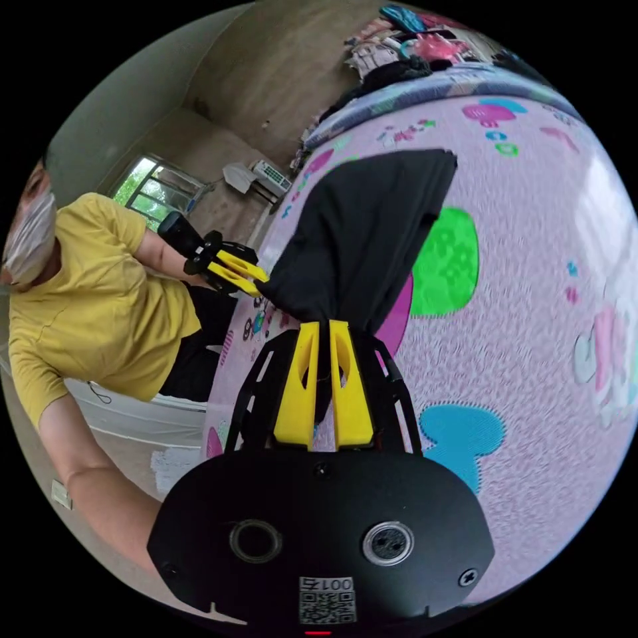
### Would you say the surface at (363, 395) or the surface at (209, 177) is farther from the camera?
The surface at (209, 177)

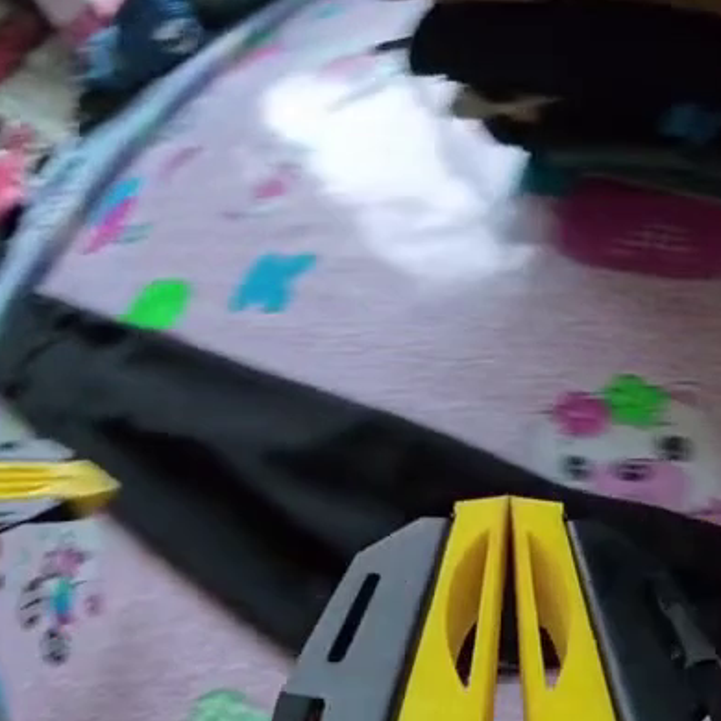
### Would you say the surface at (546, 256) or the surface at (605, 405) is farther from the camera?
The surface at (546, 256)

